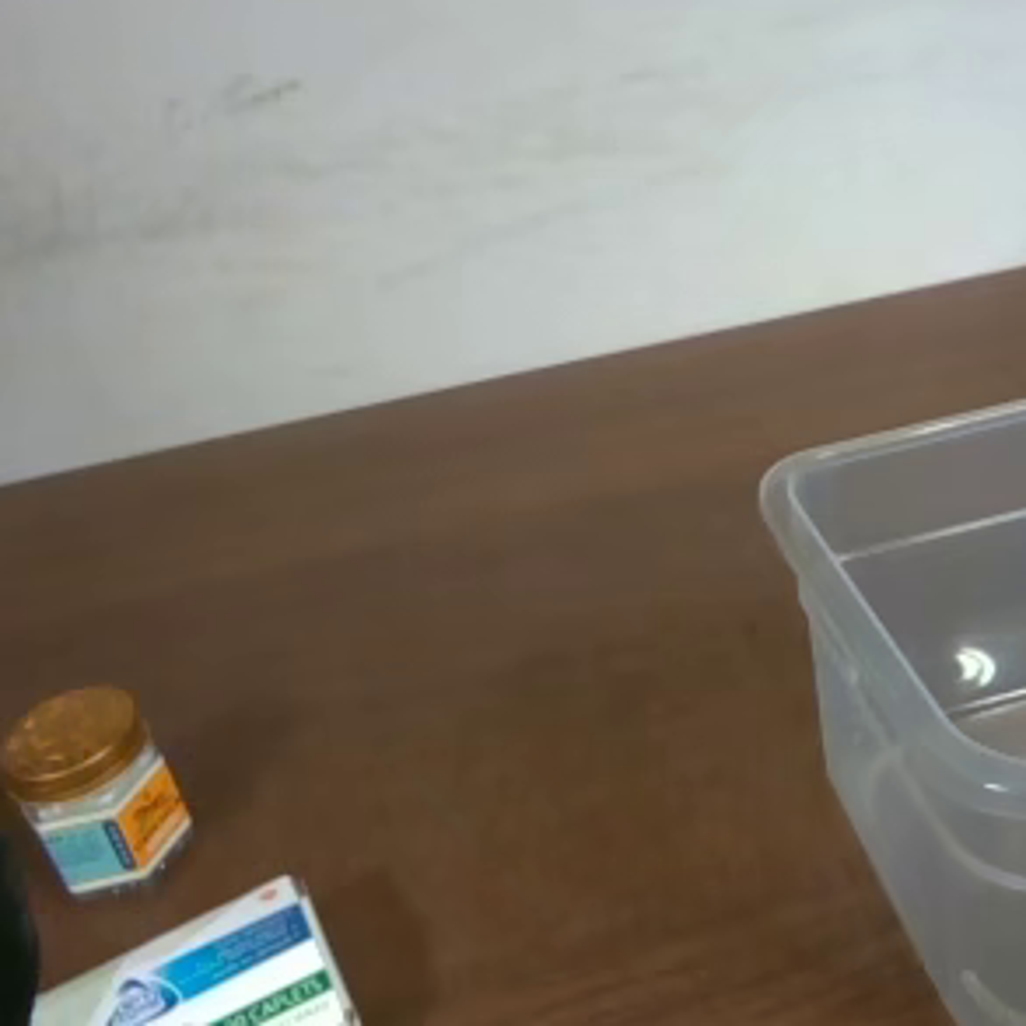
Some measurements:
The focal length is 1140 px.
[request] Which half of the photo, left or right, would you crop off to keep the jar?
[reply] right
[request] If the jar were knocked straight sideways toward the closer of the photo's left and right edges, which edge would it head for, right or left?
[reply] left
